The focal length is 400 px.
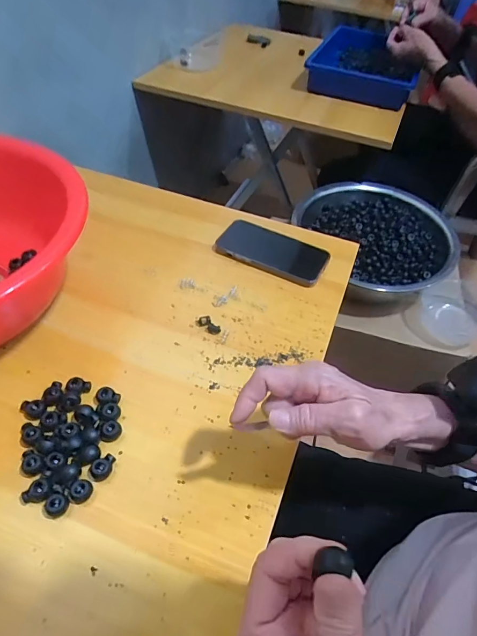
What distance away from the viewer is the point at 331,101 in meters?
0.934

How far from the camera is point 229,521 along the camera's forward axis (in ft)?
1.061

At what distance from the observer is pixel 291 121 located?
2.821 ft

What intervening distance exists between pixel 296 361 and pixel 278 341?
0.032 meters

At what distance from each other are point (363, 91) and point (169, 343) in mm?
785

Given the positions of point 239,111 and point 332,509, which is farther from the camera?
point 239,111

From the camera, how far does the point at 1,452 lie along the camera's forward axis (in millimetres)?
349

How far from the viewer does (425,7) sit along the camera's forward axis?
2.846ft

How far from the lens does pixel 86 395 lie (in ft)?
1.283

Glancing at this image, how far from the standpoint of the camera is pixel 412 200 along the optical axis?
87.3 cm

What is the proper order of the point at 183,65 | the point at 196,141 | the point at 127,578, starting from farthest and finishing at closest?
the point at 196,141, the point at 183,65, the point at 127,578

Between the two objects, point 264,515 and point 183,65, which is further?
point 183,65

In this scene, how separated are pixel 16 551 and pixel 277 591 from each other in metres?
0.225

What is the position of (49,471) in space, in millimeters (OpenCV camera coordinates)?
(-159, 130, 334)

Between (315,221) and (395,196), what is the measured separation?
182 millimetres

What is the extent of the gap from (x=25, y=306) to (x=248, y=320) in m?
0.237

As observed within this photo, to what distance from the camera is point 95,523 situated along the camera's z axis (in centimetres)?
31.6

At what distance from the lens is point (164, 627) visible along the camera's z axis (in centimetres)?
27.5

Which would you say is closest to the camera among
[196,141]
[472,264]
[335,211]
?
[335,211]

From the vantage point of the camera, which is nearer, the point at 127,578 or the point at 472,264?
the point at 127,578

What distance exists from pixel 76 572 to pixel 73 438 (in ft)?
0.343

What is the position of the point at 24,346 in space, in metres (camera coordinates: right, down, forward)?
(-0.227, 0.031, 0.428)

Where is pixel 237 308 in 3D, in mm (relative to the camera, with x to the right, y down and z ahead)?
(-1, -12, 482)
